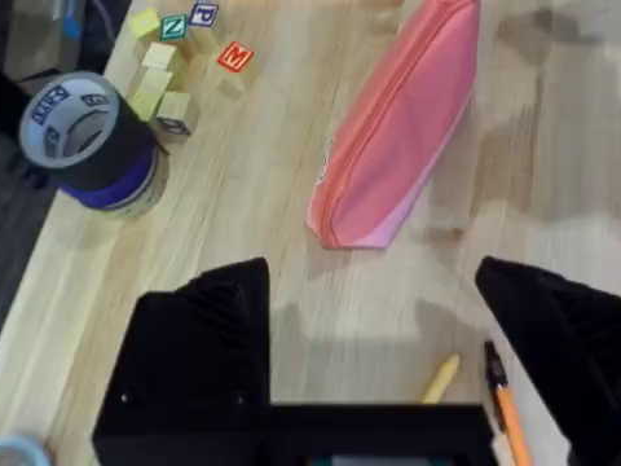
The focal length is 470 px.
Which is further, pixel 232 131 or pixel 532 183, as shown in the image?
pixel 232 131

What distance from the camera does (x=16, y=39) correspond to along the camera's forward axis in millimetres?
1587

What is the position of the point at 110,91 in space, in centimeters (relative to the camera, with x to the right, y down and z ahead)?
(-17.0, -12.0, 38.7)

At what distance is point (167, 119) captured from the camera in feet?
1.503

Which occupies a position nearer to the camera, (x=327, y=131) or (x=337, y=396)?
(x=337, y=396)

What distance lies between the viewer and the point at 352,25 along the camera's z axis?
495mm

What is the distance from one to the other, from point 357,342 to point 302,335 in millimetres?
46

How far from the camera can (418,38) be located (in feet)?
1.231

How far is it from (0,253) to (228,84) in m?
1.340

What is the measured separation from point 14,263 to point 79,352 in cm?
124.3

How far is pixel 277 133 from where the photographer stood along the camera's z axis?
46.6 cm

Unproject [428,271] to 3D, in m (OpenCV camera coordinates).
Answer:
(0.098, 0.032, 0.406)

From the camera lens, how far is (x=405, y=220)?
0.422m

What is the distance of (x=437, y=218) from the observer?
1.376 ft

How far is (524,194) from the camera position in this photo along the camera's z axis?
0.417 m

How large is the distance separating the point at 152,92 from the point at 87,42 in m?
1.456

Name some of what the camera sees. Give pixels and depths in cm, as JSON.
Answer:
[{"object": "bag", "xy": [393, 123], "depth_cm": 35.7}, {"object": "tape roll", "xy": [96, 143], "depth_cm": 37.1}]

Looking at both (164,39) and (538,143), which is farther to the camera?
(164,39)
